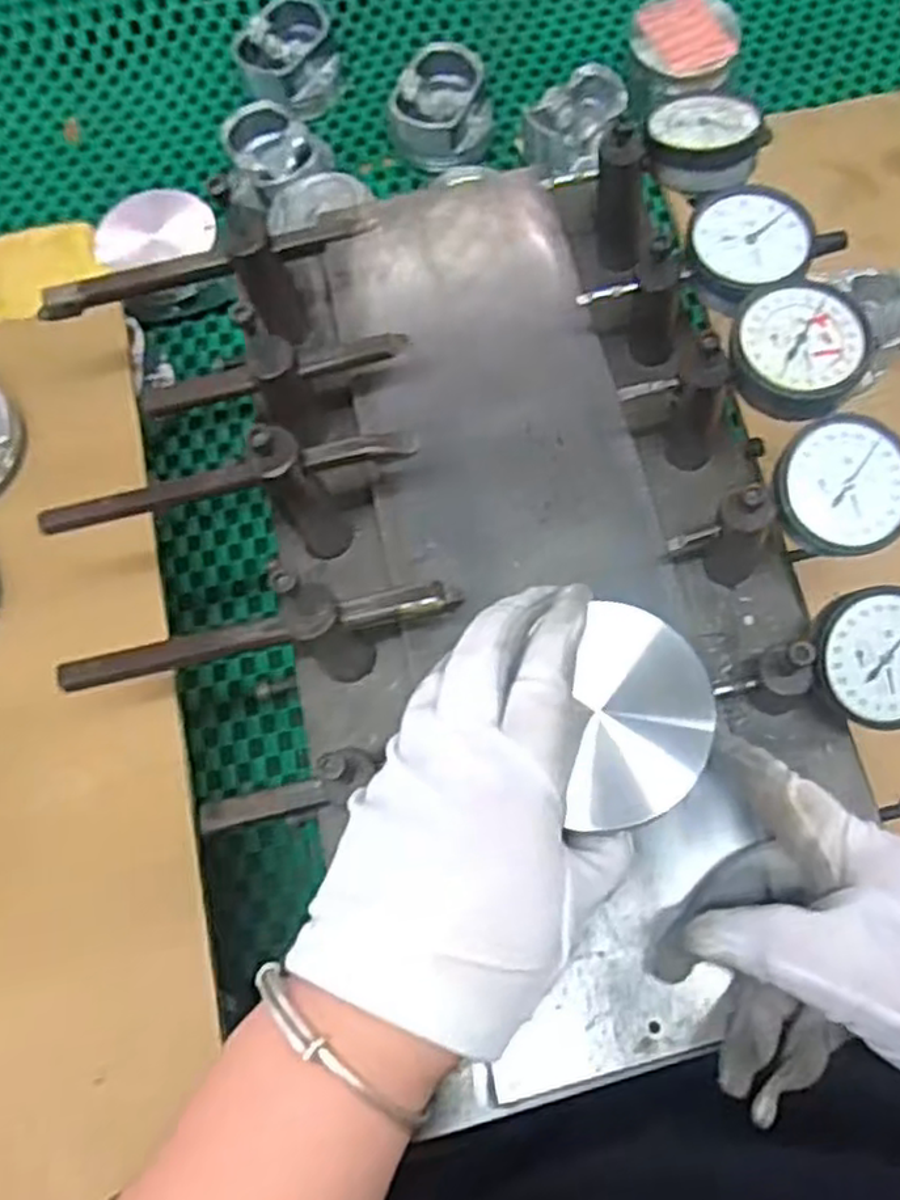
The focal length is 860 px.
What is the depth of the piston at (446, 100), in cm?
63.6
